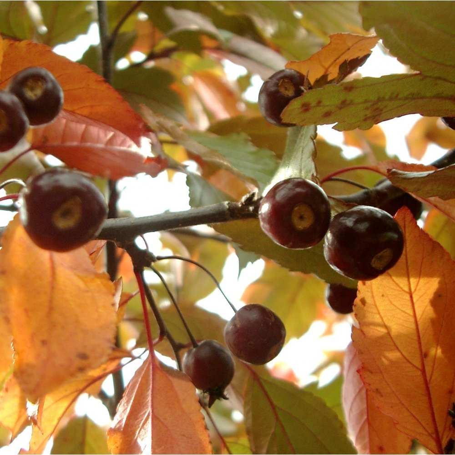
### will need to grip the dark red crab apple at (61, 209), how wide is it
0.5 inches

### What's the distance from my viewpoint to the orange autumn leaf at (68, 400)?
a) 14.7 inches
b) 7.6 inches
b

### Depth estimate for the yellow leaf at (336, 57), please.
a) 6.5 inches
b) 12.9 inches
a

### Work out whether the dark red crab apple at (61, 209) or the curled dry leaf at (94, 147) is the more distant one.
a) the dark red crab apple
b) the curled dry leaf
b

